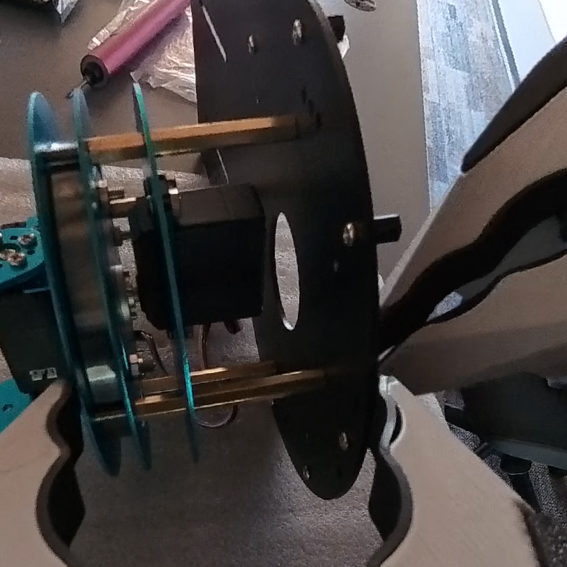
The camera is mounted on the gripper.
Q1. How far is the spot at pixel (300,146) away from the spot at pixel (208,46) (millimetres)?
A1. 152 millimetres

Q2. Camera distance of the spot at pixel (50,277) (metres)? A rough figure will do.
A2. 0.13 metres

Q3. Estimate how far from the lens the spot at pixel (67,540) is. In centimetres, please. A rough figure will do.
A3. 9 centimetres

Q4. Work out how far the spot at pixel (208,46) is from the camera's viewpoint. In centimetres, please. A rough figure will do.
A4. 30 centimetres

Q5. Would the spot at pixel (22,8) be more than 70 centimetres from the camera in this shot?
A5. No

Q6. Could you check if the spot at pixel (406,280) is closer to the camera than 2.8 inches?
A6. No

